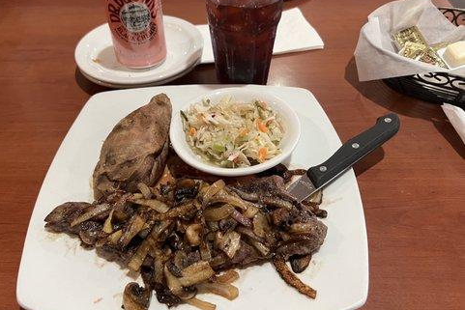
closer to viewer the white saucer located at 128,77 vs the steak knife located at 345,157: The steak knife
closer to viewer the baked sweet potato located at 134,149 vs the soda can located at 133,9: The baked sweet potato
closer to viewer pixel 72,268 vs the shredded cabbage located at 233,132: Pixel 72,268
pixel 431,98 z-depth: 0.634 meters
